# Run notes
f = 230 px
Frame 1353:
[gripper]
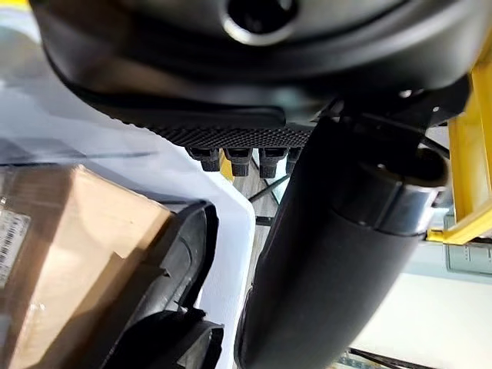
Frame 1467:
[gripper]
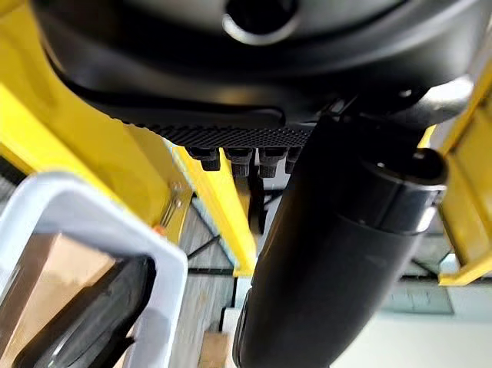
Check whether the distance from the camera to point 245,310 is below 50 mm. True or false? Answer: False.
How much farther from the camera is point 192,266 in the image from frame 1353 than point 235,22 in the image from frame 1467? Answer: 322 mm.
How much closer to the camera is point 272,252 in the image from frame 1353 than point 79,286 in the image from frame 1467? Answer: 343 mm.
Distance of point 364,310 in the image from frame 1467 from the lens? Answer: 68 mm.
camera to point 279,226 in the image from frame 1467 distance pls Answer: 71 mm.
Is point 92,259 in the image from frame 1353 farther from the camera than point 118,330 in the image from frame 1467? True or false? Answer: False.
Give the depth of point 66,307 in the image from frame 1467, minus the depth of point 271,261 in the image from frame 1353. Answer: 316 mm.
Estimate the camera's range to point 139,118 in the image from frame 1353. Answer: 62 mm.
